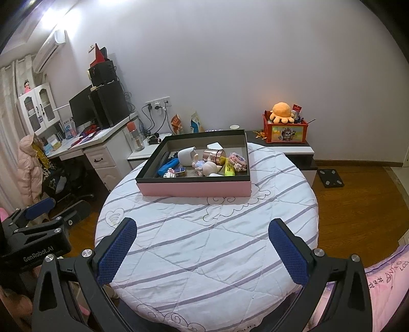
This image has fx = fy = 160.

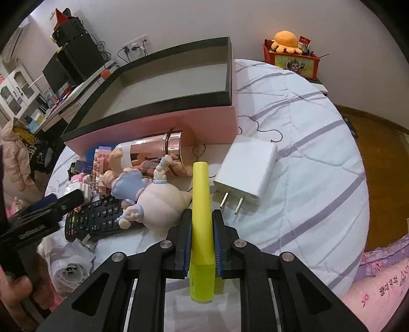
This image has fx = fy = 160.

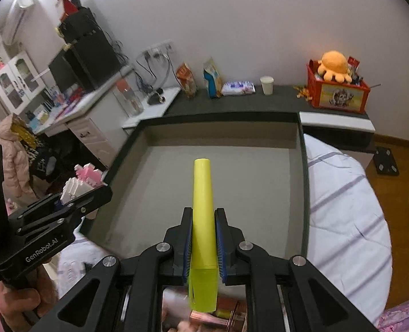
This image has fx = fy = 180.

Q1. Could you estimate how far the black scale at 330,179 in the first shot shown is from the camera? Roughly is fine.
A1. About 114 cm.

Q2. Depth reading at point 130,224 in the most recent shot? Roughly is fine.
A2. About 24 cm.

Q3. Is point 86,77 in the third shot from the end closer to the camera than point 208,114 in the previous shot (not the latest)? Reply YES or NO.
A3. NO.

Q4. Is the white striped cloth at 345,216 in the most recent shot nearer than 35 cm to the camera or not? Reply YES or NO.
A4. YES.

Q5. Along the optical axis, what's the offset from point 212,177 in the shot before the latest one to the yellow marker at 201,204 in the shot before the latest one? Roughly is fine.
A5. About -3 cm.

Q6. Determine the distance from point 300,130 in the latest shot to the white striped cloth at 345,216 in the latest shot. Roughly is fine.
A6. About 13 cm.

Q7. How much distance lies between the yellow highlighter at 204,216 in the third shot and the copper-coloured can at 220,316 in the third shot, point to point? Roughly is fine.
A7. About 10 cm.

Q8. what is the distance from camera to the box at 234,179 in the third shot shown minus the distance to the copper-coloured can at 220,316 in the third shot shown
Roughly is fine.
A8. About 13 cm.

